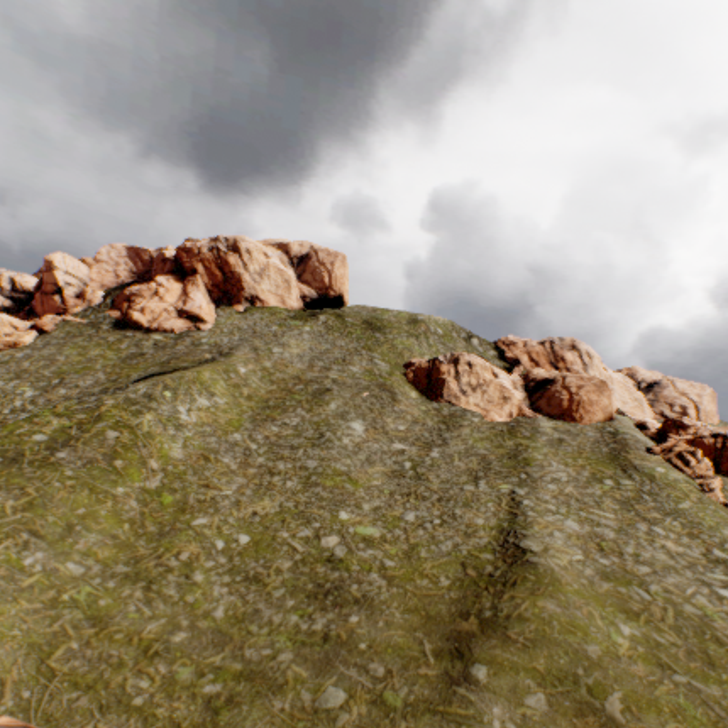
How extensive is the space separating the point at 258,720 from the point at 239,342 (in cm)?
5394

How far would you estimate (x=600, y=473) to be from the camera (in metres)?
43.7

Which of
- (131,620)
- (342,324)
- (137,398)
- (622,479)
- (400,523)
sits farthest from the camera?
(342,324)

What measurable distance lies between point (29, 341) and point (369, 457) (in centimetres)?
4818

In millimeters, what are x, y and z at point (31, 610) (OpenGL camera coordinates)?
(-16051, -12119, -26644)

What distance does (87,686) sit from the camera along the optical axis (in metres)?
23.3

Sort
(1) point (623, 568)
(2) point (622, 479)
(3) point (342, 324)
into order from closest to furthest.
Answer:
1. (1) point (623, 568)
2. (2) point (622, 479)
3. (3) point (342, 324)

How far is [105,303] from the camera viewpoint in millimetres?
82070

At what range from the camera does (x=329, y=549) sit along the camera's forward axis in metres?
34.1

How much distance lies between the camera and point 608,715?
2016cm

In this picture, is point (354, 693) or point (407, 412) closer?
point (354, 693)

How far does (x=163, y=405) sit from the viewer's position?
47.7 meters

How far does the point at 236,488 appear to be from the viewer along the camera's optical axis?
135ft

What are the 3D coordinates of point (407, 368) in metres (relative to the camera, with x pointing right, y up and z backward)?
(5.82, -0.94, -70.41)

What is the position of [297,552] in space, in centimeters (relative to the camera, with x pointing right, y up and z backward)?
(-420, -1220, -3391)

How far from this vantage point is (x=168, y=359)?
66963 millimetres

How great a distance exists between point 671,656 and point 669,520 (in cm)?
1570

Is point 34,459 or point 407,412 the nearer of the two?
point 34,459

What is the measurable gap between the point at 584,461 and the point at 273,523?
89.9 ft

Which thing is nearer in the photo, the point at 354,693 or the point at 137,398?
the point at 354,693

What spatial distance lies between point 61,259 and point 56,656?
237ft

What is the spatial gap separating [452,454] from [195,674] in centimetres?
2921

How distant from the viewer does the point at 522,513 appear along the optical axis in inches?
1458
